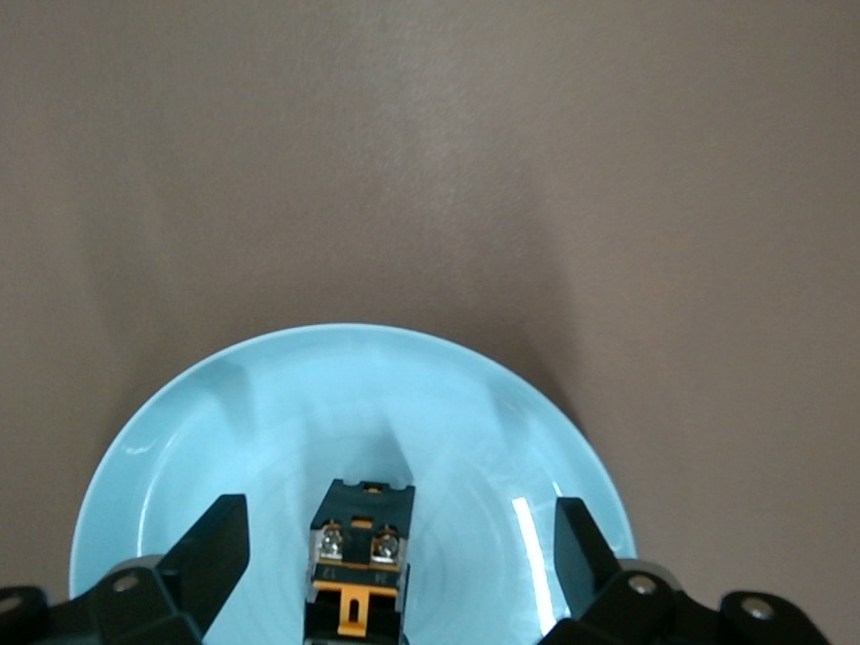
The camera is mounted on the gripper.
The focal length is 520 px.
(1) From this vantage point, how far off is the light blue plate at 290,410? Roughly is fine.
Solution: 18 centimetres
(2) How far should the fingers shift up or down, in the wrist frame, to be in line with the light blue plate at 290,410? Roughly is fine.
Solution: up by 3 centimetres
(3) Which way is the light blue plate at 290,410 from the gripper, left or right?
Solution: left
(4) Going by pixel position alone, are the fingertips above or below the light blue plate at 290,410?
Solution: below
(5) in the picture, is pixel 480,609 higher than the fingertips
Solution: no
